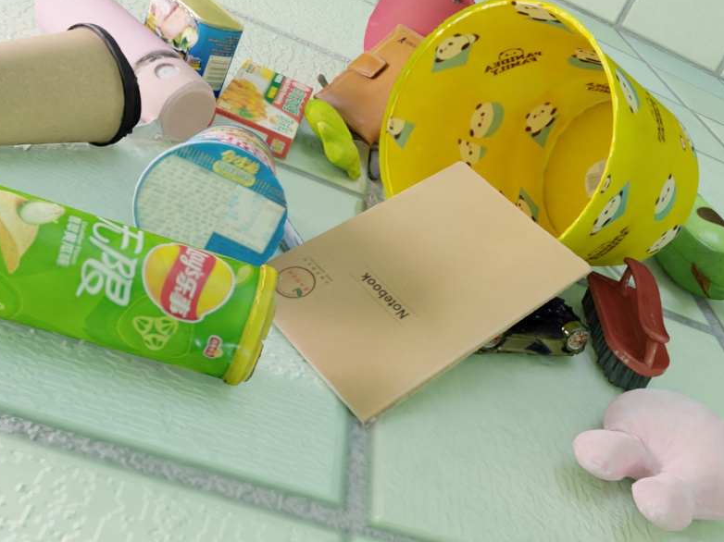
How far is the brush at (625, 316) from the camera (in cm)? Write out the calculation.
Edge pixels: (625, 258), (651, 378)
Physical size across the view ≈ 10.7 cm
Size in pixels = √((651 − 625)² + (378 − 258)²) = 123 px
Focal length ≈ 850 px
Depth = focal length × physical size ÷ size in pixels = 850 × 10.7 ÷ 123 = 73.9 cm
